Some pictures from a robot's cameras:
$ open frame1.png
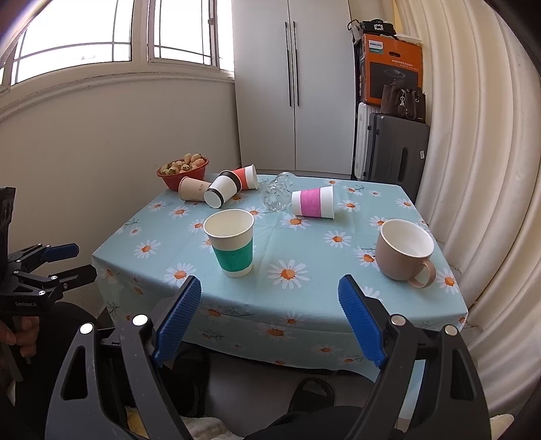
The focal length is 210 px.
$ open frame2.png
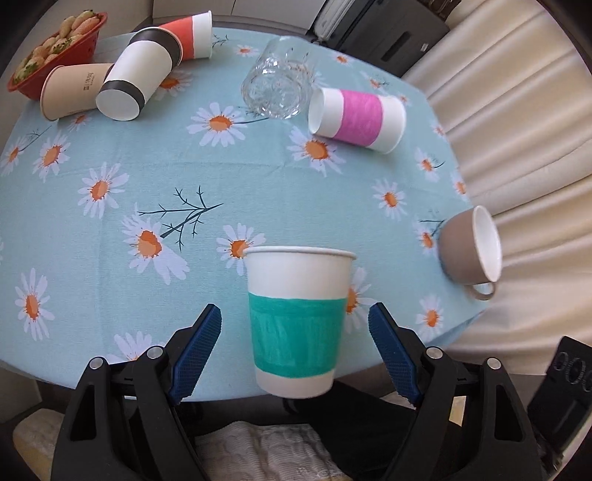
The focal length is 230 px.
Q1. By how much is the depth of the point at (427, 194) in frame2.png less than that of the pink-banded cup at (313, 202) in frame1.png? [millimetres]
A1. 140 millimeters

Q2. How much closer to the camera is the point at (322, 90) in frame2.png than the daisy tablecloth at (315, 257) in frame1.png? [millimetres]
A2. 170 millimeters

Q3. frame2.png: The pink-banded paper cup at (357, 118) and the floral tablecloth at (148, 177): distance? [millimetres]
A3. 202 millimeters

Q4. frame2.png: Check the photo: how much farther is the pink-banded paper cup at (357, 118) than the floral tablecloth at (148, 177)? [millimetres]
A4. 35 millimeters

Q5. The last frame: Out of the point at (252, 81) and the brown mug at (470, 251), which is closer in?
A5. The point at (252, 81)

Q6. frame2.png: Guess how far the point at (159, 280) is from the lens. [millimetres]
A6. 149 millimeters

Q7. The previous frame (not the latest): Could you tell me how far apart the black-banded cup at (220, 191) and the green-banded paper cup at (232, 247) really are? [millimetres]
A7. 255 millimeters

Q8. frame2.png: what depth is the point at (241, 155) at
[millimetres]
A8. 195 millimeters

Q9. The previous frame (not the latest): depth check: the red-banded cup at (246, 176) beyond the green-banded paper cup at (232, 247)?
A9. Yes

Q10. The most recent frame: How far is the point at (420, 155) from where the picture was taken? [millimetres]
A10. 305 millimeters

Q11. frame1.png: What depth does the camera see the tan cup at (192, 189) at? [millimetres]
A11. 530 millimeters

